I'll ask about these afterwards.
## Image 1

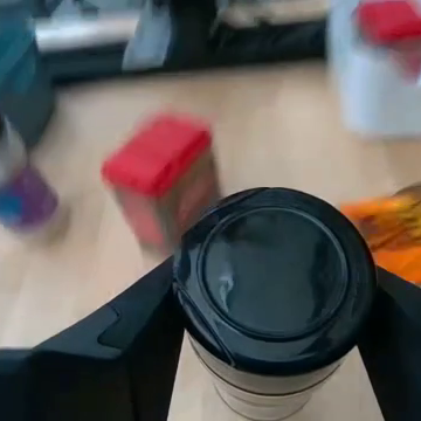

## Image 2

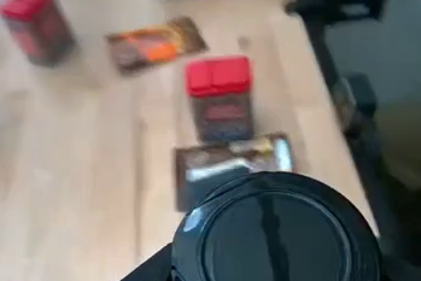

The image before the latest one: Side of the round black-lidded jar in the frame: right.
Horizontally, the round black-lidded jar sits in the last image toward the right.
